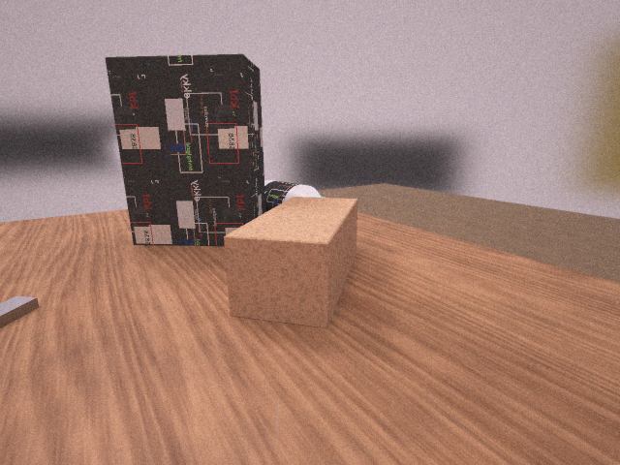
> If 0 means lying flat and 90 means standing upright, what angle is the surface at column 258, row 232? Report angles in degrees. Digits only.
0
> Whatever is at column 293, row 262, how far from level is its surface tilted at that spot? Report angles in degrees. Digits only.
90
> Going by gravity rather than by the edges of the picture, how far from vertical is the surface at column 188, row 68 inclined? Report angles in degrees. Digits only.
0
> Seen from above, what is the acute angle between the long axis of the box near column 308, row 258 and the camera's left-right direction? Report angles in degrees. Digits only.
76
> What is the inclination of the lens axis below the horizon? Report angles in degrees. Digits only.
16
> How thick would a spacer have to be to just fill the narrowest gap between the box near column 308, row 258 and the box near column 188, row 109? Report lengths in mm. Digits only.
39
